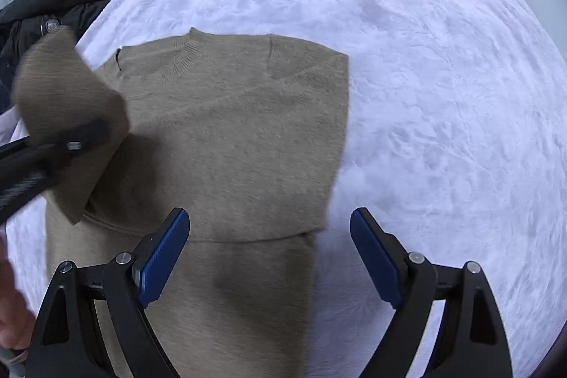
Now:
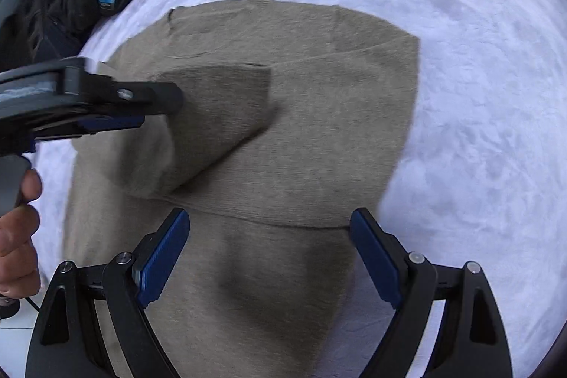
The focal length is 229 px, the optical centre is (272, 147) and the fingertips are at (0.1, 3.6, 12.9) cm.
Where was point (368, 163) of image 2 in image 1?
[311, 177]
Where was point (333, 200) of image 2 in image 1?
[285, 214]
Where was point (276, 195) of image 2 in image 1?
[236, 217]
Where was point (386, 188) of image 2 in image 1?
[330, 195]
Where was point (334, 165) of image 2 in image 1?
[281, 184]
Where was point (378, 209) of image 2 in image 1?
[327, 214]
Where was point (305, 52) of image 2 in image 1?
[245, 83]
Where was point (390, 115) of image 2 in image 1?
[326, 132]
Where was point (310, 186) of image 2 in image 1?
[264, 205]
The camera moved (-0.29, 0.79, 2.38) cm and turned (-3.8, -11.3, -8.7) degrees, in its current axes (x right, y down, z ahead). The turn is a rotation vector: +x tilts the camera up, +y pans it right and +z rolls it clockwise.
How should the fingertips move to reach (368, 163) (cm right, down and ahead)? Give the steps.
Match in image 1: (311, 177)
Lens distortion: too large to triangulate
Depth ≈ 14.6 cm
Right of the camera ≈ 6.6 cm
Down from the camera ≈ 1.1 cm
Offset = (right, down, depth) - fingertips = (6.6, 1.1, 14.6) - (0.1, 3.6, 12.9) = (6.5, -2.5, 1.7) cm
Between the fingers? no
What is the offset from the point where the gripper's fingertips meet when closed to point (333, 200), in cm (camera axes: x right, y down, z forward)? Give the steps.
Match in image 1: (285, 214)
Lens distortion: too large to triangulate
Depth ≈ 14.6 cm
Right of the camera ≈ 4.1 cm
Down from the camera ≈ 3.5 cm
Offset = (right, down, depth) - fingertips = (4.1, 3.5, 14.6) - (0.1, 3.6, 12.9) = (4.0, -0.1, 1.7) cm
Between the fingers? no
